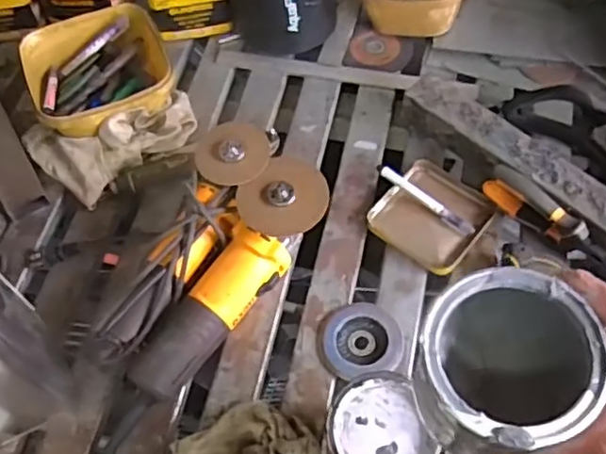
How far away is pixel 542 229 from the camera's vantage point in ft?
2.467

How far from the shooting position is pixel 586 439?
36.1 cm

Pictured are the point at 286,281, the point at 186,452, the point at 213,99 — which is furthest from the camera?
the point at 213,99

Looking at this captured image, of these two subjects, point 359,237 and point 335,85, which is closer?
point 359,237

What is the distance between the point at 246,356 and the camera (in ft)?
2.289

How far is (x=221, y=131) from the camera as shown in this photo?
722 mm

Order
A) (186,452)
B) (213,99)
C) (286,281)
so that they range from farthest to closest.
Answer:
(213,99)
(286,281)
(186,452)

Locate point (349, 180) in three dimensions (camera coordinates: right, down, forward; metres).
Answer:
(0.057, -0.057, 0.800)

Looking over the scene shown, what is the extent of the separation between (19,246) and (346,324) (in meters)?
0.399

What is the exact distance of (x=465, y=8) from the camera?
3.089 feet

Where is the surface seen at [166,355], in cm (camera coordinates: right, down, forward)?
(-13.6, 12.8, 64.1)

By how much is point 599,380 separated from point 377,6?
642mm

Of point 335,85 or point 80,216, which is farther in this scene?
point 335,85

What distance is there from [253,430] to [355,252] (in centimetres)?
24.0

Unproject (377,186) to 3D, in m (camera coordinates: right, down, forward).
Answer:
(0.092, -0.049, 0.804)

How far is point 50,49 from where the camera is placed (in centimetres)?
83.2

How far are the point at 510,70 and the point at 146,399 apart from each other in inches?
24.77

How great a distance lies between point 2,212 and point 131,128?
18.5 centimetres

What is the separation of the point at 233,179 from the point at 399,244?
20.6 centimetres

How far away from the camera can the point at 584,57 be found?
2.827 feet

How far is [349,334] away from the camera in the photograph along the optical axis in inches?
27.67

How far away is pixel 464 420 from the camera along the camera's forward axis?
358 millimetres

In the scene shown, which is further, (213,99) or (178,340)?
(213,99)
